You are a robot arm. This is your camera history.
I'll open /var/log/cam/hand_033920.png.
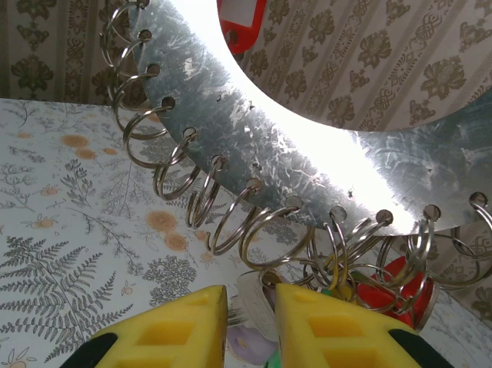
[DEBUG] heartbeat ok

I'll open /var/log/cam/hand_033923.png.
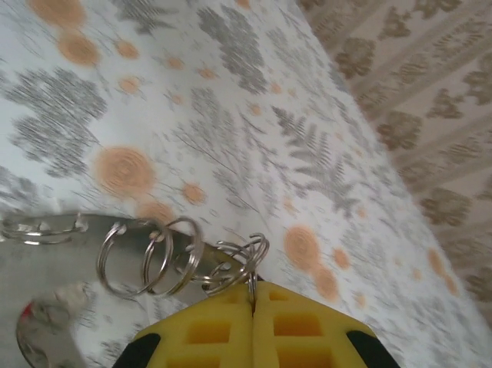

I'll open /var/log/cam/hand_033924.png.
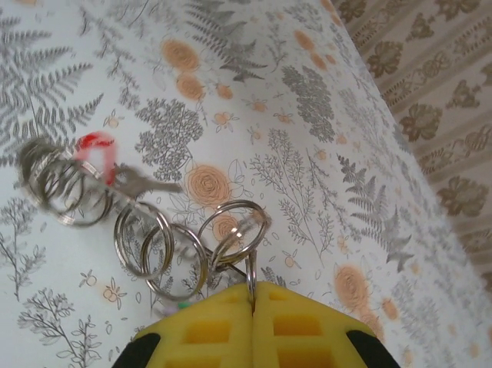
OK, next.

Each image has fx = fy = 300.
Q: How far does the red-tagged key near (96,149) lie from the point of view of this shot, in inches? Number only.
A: 8.7
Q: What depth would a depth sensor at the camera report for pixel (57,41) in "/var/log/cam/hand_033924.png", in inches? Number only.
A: 9.5
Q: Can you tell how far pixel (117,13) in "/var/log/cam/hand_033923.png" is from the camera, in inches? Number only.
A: 10.5
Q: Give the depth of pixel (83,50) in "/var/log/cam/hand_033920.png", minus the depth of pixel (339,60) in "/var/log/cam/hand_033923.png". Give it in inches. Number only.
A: 3.9
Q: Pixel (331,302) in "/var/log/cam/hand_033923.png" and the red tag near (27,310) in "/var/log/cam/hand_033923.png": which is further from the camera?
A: pixel (331,302) in "/var/log/cam/hand_033923.png"
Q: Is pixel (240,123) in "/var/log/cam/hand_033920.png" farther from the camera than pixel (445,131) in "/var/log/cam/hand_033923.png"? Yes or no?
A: No.
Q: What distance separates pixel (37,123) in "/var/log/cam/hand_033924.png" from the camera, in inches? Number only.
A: 8.1
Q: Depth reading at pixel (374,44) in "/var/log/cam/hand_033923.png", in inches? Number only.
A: 18.6
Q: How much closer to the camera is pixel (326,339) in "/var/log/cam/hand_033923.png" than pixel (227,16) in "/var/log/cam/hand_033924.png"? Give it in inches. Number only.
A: 12.7
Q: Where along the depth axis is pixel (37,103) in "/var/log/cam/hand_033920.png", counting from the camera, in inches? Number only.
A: 21.0
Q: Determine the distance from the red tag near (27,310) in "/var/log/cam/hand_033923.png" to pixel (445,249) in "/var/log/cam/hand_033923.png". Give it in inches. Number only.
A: 22.1
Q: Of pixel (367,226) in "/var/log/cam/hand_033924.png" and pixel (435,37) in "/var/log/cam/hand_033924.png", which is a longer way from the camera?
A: pixel (435,37) in "/var/log/cam/hand_033924.png"
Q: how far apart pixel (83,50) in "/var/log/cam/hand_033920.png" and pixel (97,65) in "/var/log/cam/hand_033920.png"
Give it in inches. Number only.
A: 1.6
